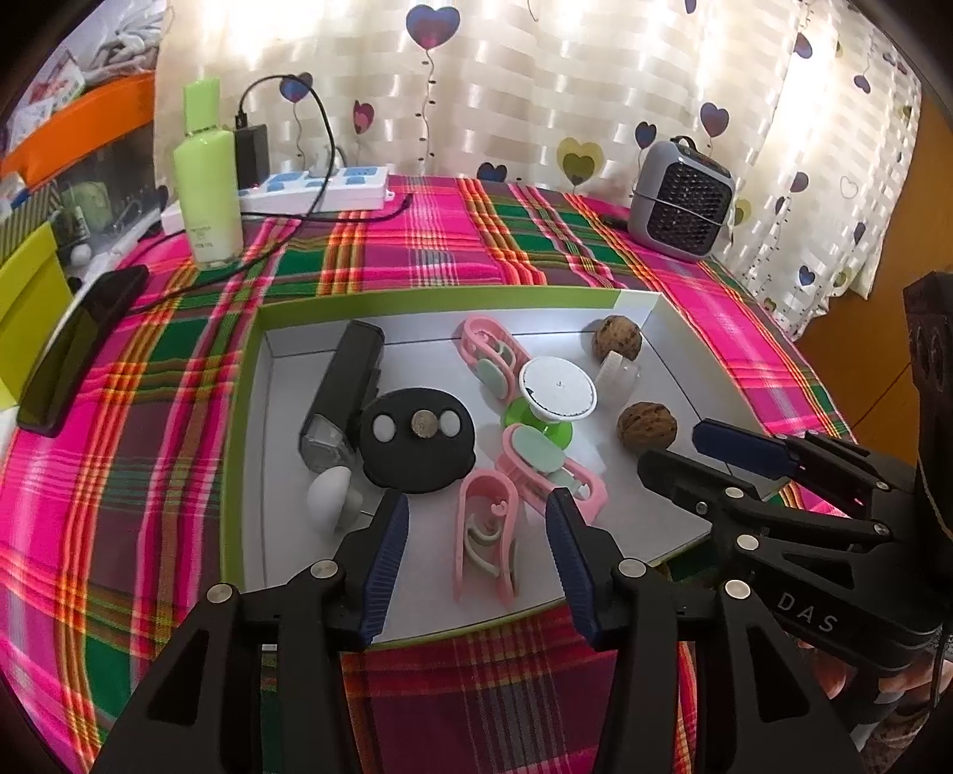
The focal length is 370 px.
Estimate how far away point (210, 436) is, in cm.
14.0
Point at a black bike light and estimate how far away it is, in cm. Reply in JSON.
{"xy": [343, 393], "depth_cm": 13.4}
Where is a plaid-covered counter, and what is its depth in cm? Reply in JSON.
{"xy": [417, 250], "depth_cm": 24.8}
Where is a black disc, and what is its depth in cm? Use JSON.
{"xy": [417, 438], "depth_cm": 13.7}
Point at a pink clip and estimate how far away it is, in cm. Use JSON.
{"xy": [484, 536], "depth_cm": 12.1}
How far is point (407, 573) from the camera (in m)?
0.122
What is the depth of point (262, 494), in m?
0.128
